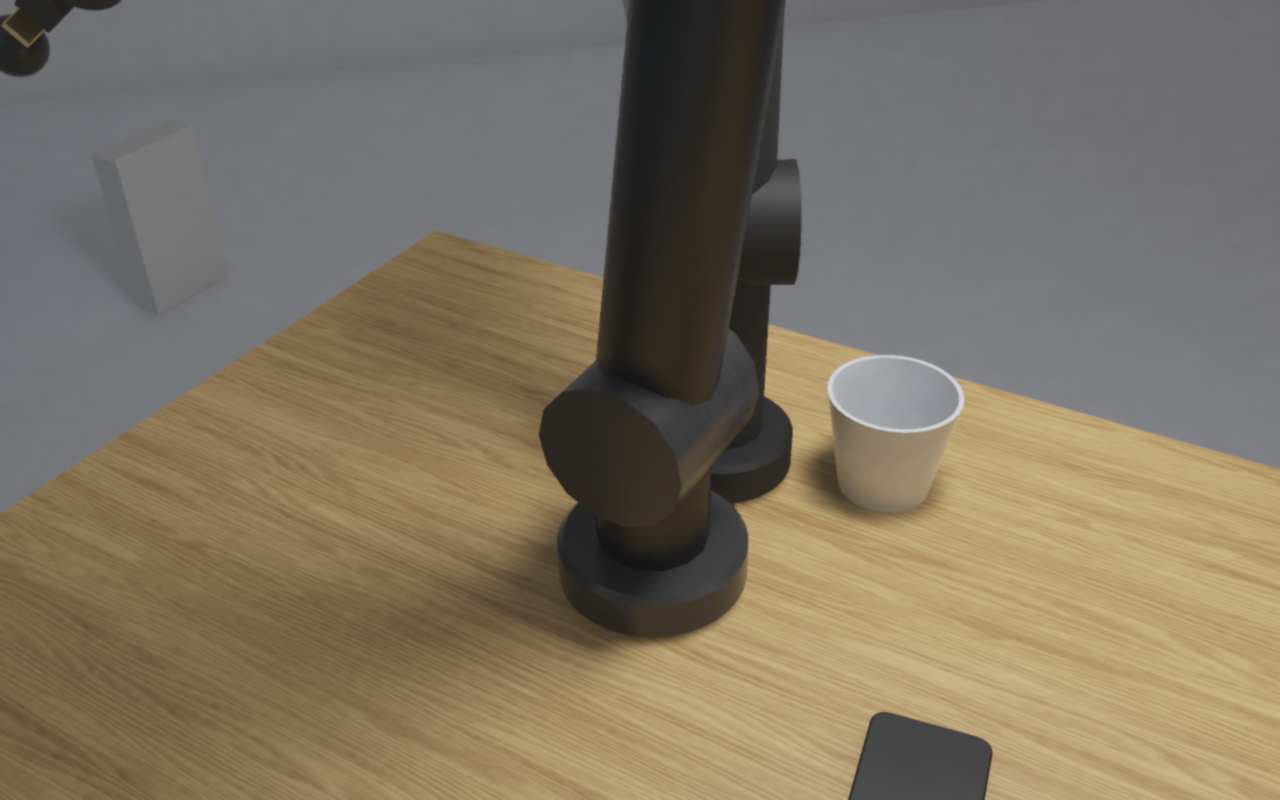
### Which one is more in the foreground, the cup @ (888,454) or the point at (479,9)?
the cup @ (888,454)

### Which one is more in the foreground, the point at (1270,158) or the point at (809,266)?
the point at (809,266)

### Which one is more in the foreground, the point at (633,479) or the point at (755,473)?
the point at (633,479)

### Which one is more in the foreground, the point at (703,302) or the point at (1041,187)?
the point at (703,302)

### How far would I have to move to get from the point at (633,479) to the cup @ (888,454) in a straight line?
0.21 meters

